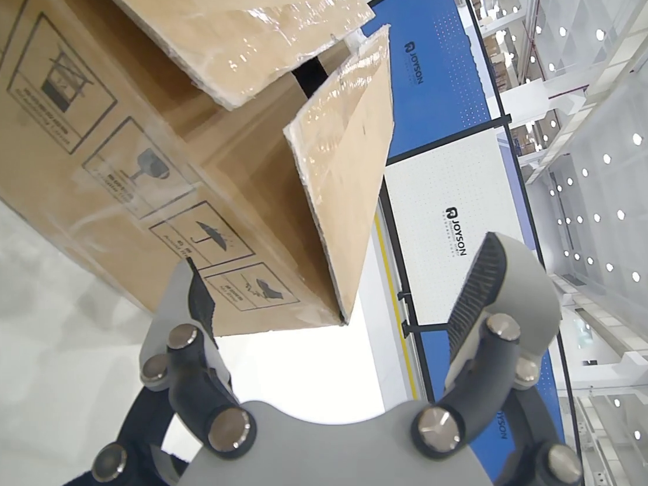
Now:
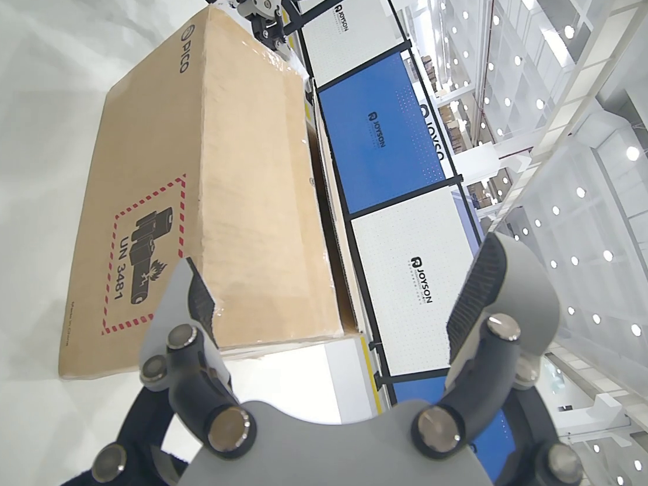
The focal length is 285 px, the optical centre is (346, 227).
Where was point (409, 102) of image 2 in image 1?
[448, 31]
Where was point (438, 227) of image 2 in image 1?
[476, 175]
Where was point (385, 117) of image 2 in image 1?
[423, 49]
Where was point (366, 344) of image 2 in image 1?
[394, 294]
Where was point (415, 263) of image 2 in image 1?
[450, 214]
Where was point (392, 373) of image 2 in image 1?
[419, 322]
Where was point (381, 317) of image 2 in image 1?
[411, 268]
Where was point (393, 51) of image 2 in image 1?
out of view
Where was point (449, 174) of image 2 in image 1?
[494, 115]
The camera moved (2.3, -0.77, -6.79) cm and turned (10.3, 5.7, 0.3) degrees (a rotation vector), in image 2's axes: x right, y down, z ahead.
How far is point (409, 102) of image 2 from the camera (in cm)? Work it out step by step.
Same point in image 1: (448, 31)
Lens distortion: too large to triangulate
Depth by eye ~ 263.1 cm
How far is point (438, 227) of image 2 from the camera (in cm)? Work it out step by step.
Same point in image 1: (476, 175)
Lens distortion: small
Corrected for the turn = (476, 175) rotated by (-10.3, -5.7, -0.3) degrees = (441, 227)
Shift in x = 441 - 438 = 3 px, too small to triangulate
Depth by eye ~ 241.7 cm
